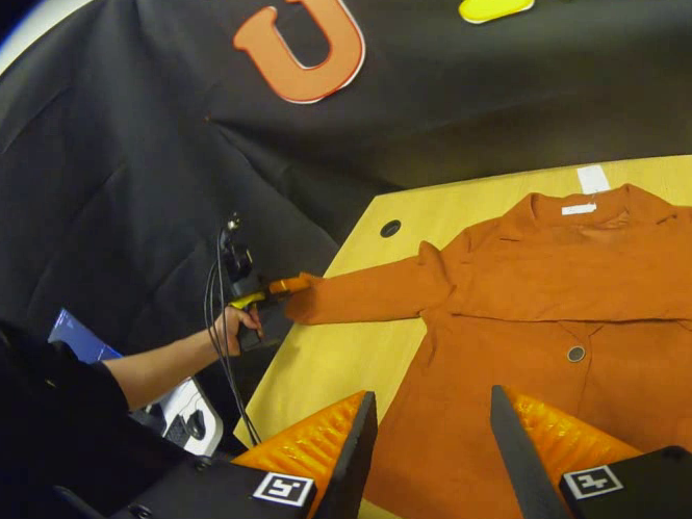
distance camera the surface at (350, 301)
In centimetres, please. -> 65.5 centimetres.
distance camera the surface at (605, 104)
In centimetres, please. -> 35.8 centimetres.
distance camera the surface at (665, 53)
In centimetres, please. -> 21.4 centimetres.
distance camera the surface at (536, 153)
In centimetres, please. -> 52.0 centimetres.
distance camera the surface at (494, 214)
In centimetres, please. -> 56.2 centimetres.
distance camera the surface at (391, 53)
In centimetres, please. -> 47.7 centimetres.
